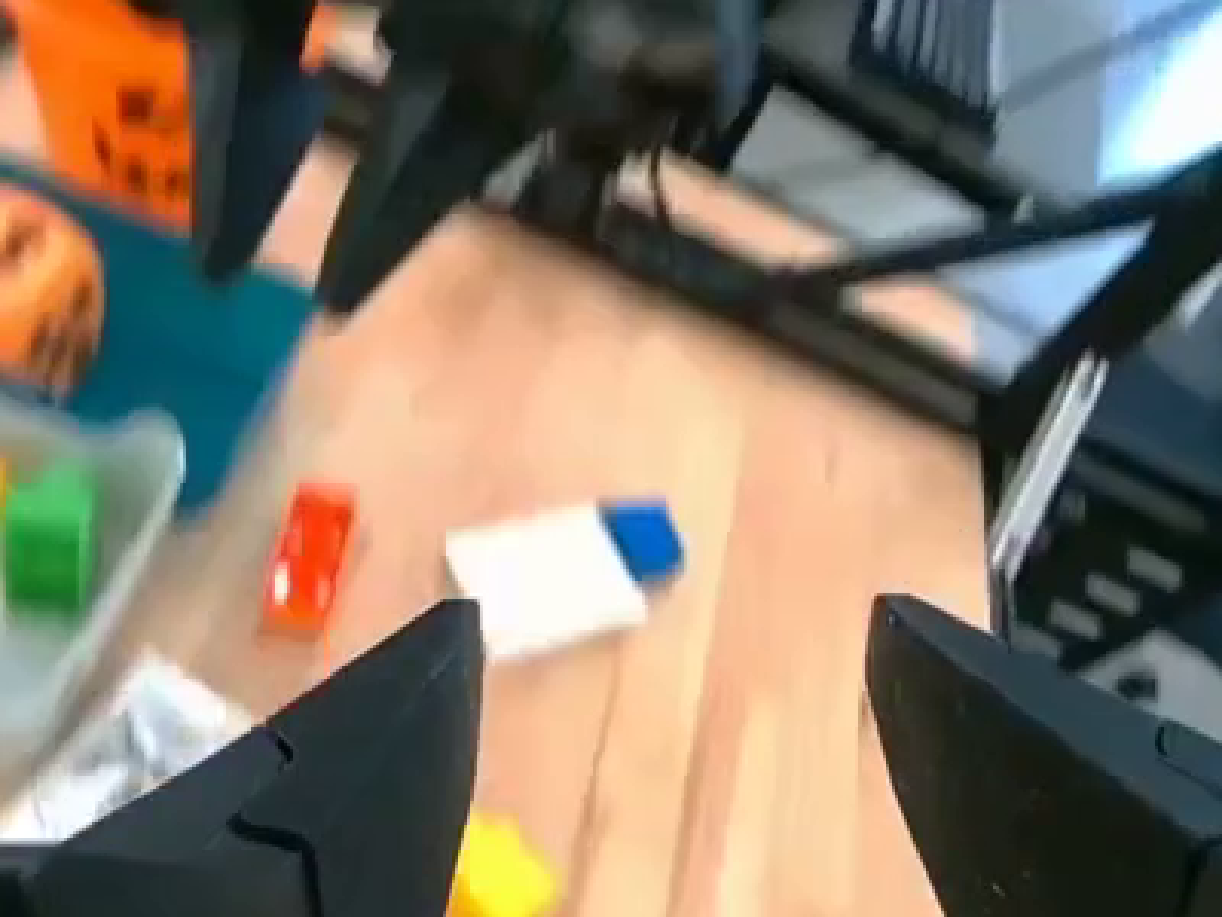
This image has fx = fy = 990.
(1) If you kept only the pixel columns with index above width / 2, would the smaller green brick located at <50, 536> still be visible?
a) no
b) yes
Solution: a
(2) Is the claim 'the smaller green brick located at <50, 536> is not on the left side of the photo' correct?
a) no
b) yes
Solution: a
